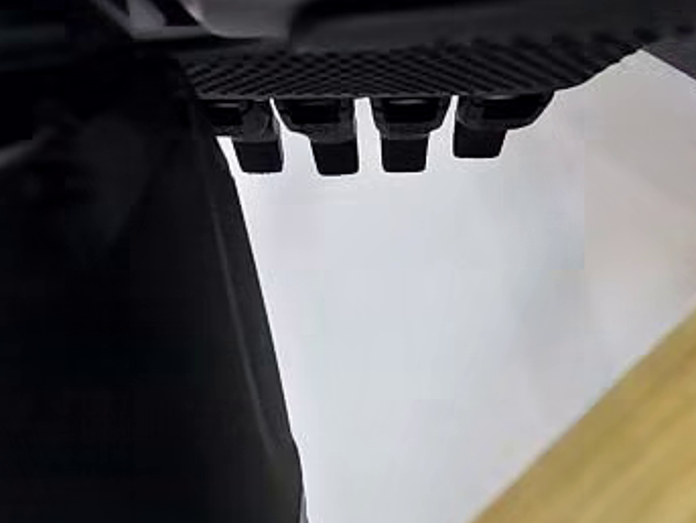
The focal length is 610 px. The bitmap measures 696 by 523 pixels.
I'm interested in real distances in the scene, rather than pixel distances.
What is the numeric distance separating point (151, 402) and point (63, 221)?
1.7 cm

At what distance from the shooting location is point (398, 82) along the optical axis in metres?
0.077

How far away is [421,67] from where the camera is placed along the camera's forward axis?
0.073 meters

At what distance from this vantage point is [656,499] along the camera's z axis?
5.86 inches

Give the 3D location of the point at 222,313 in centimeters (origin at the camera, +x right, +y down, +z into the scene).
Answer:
(-1.2, 0.5, 6.0)

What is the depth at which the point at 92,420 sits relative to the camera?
5.2 centimetres

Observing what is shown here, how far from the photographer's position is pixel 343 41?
57 mm

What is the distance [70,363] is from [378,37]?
0.041 m

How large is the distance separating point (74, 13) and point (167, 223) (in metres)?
0.019

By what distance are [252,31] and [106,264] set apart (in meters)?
0.025

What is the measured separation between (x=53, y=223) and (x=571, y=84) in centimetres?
6.2

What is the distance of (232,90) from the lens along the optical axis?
7.0cm

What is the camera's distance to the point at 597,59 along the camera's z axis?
2.70 inches

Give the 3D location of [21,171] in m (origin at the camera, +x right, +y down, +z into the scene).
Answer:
(-0.026, -0.007, 0.048)

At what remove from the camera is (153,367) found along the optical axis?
0.054 m

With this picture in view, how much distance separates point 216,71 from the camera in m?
0.064

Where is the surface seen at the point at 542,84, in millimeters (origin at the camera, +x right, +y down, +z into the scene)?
(25, -23, 77)

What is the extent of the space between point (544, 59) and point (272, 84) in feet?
0.102
